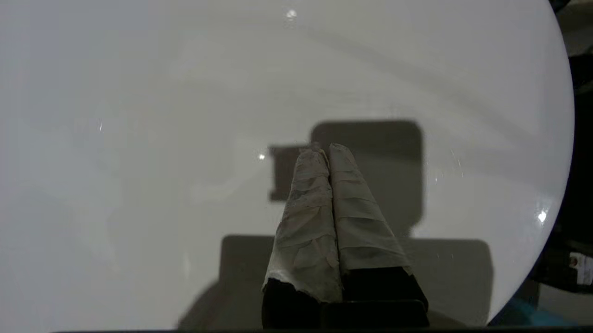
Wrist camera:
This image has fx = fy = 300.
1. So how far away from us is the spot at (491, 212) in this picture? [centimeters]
17.9 cm
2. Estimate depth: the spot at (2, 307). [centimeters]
20.9 cm
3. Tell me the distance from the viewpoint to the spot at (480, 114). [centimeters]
17.9 cm
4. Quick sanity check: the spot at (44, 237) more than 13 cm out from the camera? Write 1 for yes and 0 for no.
1
